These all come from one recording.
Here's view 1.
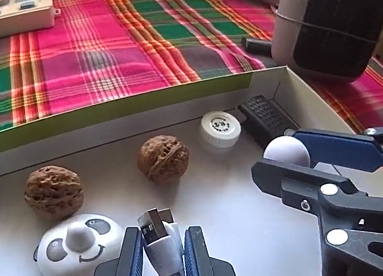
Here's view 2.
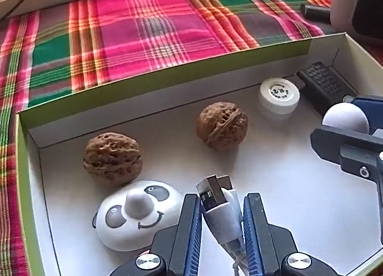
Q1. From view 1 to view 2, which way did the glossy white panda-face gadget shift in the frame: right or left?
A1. right

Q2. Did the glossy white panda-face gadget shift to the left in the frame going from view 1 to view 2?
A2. no

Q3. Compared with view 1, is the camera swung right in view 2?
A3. no

